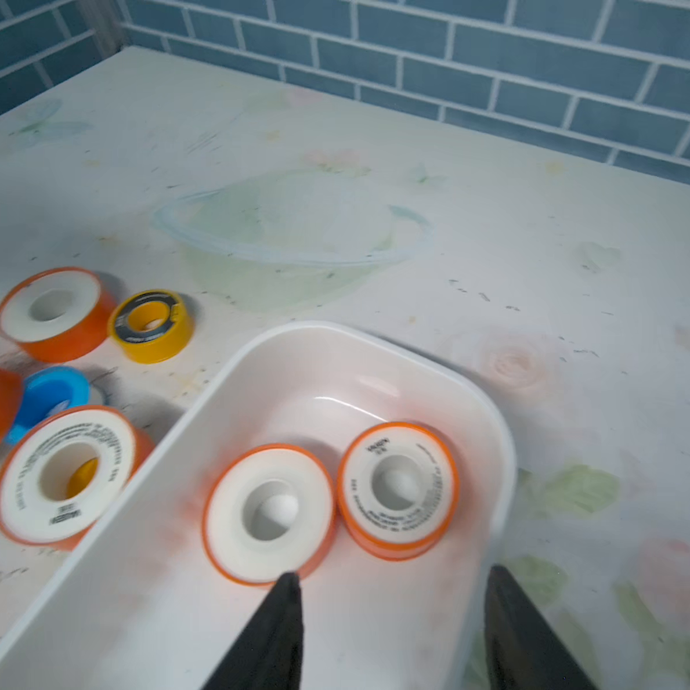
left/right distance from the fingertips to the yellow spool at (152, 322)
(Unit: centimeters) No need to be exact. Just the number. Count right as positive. -19
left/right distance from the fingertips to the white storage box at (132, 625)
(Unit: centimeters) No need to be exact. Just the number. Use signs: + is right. -13
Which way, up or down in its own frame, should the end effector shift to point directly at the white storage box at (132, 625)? down
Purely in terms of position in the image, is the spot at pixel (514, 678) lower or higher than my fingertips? lower
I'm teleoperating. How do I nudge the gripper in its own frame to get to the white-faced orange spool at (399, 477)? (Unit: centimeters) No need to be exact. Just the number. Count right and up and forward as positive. 1, -8, 13
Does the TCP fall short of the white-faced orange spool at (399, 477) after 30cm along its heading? no
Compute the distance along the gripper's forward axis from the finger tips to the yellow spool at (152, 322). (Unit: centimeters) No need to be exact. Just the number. 24
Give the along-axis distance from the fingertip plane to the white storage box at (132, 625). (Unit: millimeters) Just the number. 63
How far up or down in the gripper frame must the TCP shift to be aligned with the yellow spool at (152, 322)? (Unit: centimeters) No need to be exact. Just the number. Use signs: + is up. -3
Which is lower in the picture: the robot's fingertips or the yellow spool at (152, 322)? the robot's fingertips
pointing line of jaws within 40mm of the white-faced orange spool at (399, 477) no
